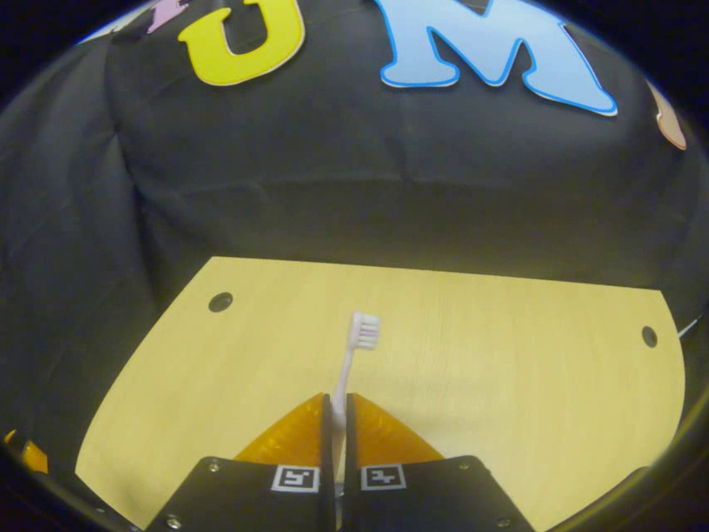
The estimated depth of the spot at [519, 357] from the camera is 0.311 metres.
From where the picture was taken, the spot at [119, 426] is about 0.241 metres away.
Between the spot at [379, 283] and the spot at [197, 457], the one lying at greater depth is the spot at [379, 283].
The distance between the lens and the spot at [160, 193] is 0.640 metres.
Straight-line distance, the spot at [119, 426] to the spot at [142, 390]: 0.096 metres.
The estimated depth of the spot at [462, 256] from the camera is 0.476 metres.
